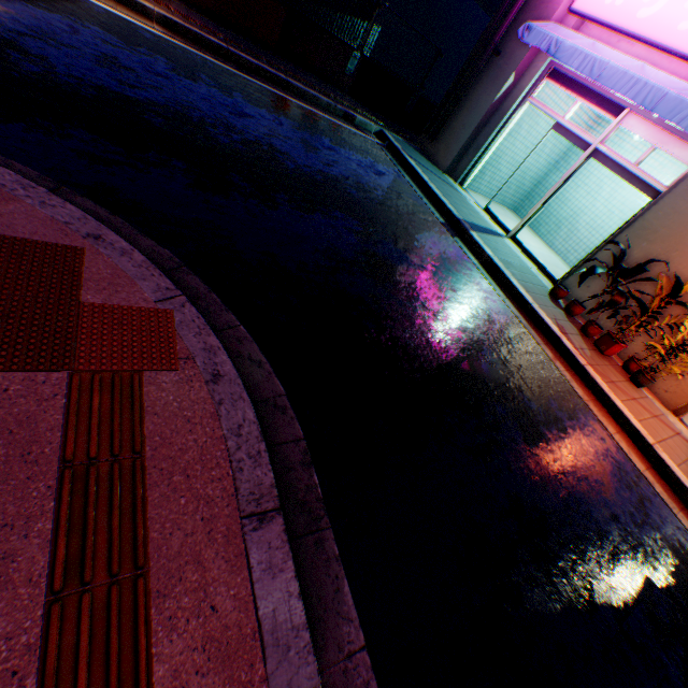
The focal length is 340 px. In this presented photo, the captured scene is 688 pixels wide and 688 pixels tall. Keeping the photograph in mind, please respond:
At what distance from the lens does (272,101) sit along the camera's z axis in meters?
7.22

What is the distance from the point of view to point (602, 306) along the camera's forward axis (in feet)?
20.1

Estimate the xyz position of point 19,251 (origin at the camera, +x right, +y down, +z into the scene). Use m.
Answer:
(-1.94, -0.56, 2.06)

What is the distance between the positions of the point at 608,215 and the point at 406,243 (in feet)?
25.0

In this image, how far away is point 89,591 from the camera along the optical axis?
1.31 meters

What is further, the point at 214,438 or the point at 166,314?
the point at 166,314

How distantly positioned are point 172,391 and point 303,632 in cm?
137

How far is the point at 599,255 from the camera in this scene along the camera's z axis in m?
7.11

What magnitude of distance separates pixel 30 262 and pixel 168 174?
213 centimetres

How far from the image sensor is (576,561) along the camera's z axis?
2.98 m

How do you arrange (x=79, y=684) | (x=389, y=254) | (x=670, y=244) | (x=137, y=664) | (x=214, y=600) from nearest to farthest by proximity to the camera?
(x=79, y=684) < (x=137, y=664) < (x=214, y=600) < (x=389, y=254) < (x=670, y=244)

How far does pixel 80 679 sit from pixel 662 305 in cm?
814

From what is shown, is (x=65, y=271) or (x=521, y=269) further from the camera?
(x=521, y=269)

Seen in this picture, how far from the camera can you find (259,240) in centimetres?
375

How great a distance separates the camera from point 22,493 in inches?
55.0

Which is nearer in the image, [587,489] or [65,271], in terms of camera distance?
[65,271]

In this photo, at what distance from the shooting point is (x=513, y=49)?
8516 mm

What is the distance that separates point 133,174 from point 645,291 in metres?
8.38

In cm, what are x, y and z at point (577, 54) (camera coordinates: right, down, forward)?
(463, -573, 680)

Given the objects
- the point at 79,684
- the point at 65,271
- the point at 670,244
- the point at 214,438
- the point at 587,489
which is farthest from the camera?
the point at 670,244

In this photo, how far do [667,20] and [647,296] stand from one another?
16.3 feet

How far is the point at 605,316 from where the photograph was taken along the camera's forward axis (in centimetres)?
698

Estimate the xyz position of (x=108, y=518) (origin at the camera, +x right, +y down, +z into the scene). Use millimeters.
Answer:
(-1013, 750, 1478)
